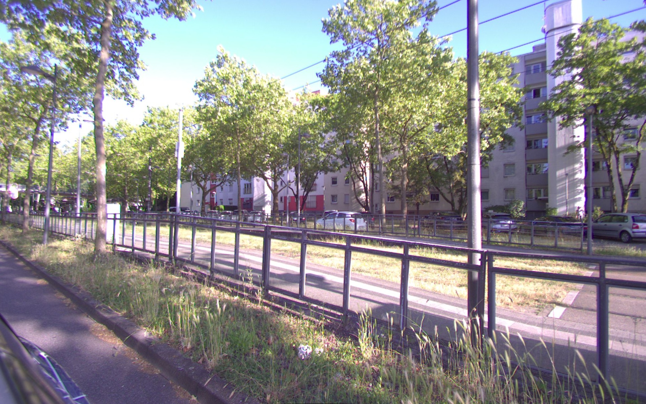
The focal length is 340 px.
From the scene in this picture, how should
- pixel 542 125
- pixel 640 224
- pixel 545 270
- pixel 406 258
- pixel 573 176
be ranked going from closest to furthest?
pixel 545 270
pixel 406 258
pixel 640 224
pixel 573 176
pixel 542 125

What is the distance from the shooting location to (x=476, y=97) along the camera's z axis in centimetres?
294

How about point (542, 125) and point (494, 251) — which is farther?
point (542, 125)

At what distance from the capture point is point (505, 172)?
3880cm

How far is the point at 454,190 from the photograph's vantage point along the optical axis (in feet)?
126

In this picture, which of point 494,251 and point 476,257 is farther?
point 494,251

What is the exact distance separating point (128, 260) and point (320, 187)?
155ft

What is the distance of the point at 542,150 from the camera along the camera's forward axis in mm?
36536

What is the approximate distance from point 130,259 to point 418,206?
38.1 meters

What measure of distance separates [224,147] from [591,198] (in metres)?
25.6

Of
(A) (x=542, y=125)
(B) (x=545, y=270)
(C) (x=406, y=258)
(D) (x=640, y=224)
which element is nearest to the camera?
(B) (x=545, y=270)

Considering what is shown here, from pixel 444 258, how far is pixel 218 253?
615cm

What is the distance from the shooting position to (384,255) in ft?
32.0

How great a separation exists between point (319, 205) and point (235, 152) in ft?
84.0

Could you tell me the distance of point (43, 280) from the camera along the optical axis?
6891 millimetres

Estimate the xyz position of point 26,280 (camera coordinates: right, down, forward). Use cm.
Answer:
(-608, 161, 700)

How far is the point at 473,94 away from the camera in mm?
2950

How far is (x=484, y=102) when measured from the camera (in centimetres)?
285

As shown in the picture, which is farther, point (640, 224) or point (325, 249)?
point (640, 224)

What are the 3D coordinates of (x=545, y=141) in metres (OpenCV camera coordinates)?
(25.26, -6.34, 37.20)

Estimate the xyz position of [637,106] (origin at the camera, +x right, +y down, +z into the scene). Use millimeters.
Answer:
(21742, -6207, 22848)

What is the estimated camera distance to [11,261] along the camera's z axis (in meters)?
9.55

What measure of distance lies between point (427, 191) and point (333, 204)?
14.8 metres
